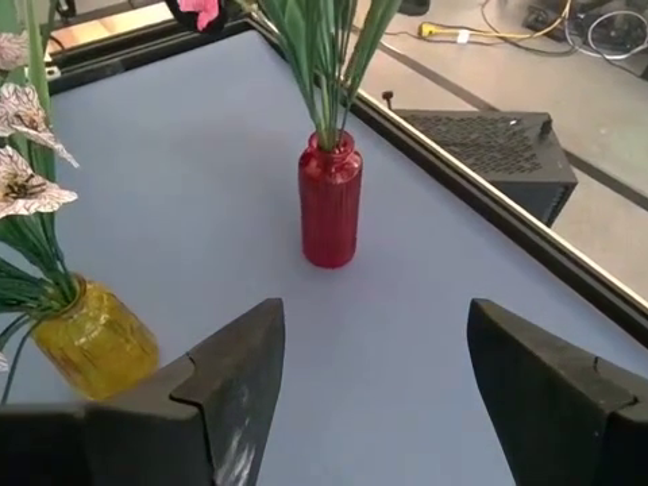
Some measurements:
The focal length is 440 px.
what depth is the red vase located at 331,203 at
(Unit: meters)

0.355 m.

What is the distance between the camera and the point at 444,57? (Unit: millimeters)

2460 mm.

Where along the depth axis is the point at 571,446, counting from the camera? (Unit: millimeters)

65 mm.

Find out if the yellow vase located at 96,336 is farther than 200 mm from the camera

Yes.

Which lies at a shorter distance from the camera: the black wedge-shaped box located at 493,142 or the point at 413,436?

The point at 413,436.

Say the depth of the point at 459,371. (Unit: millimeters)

358 mm.

